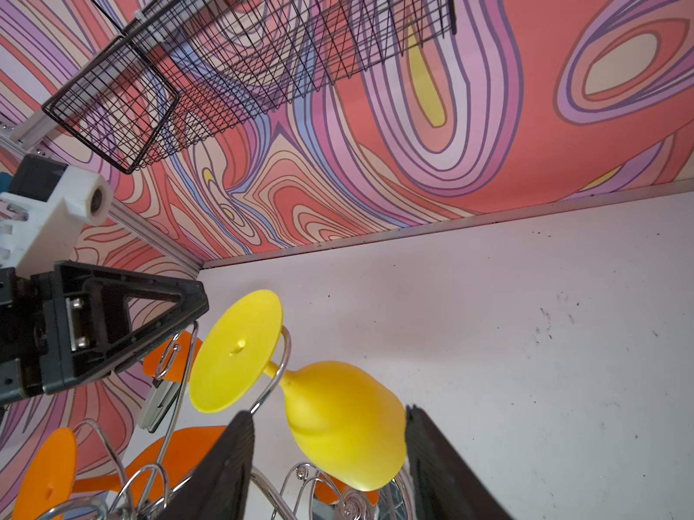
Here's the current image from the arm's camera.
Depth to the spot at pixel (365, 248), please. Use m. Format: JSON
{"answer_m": 0.613}
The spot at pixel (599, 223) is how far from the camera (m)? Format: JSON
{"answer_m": 0.451}
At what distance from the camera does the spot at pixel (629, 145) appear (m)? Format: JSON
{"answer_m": 0.426}
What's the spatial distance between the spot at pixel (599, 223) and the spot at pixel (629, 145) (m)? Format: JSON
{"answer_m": 0.101}
